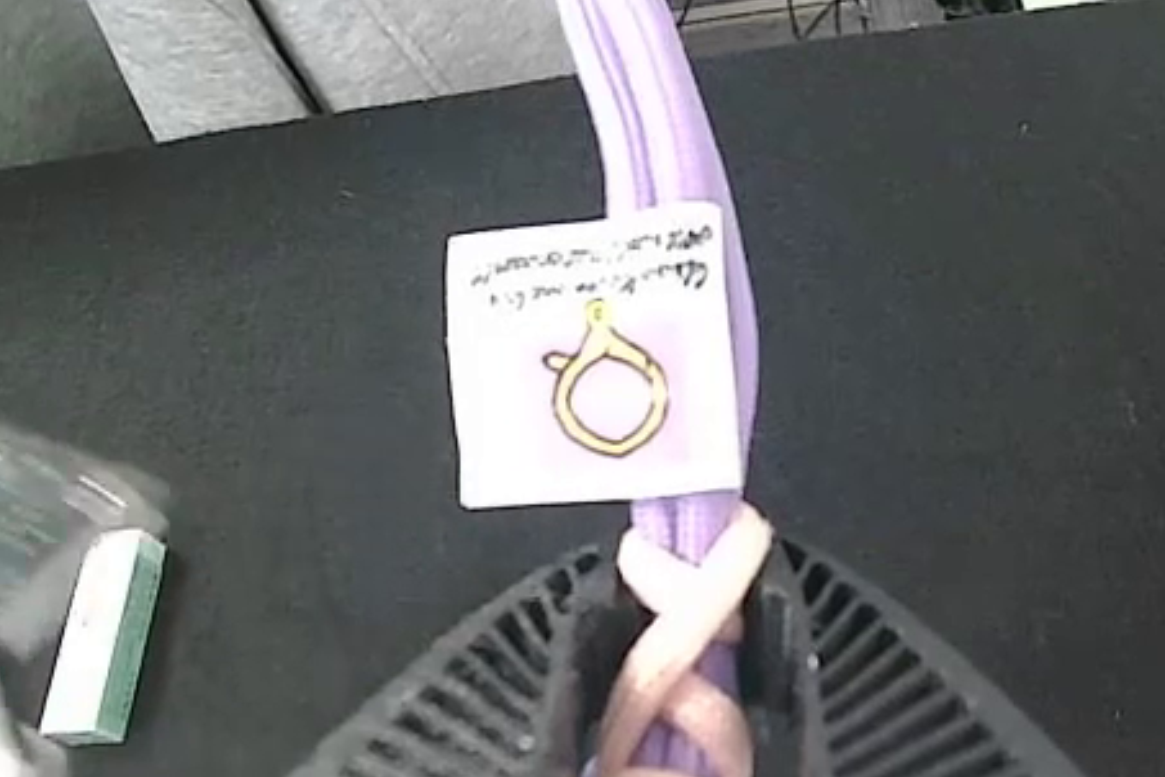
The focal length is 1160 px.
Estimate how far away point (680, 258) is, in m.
0.13
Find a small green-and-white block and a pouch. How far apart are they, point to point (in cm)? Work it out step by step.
Small green-and-white block: pixel (101, 639), depth ≈ 33.6 cm
Pouch: pixel (644, 70), depth ≈ 13.8 cm
Offset across the image ≈ 20.8 cm
Depth offset = 33.6 - 13.8 = 19.8 cm
Straight-line distance = sqrt(offset across the image^2 + depth offset^2) = sqrt(20.8^2 + 19.8^2) = 28.7 cm
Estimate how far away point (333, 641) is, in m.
0.34
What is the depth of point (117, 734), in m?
0.33
